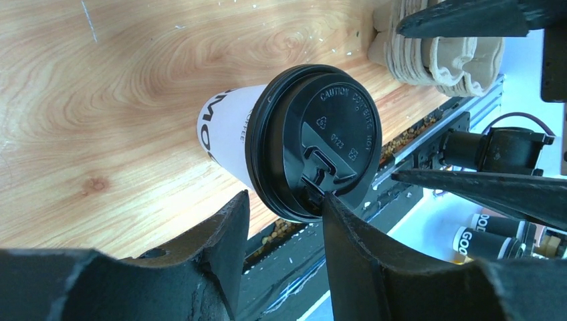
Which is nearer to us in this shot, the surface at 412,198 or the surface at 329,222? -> surface at 329,222
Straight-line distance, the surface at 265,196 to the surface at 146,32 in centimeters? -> 14.5
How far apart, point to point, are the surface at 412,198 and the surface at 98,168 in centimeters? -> 46.0
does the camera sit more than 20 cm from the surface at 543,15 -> No.
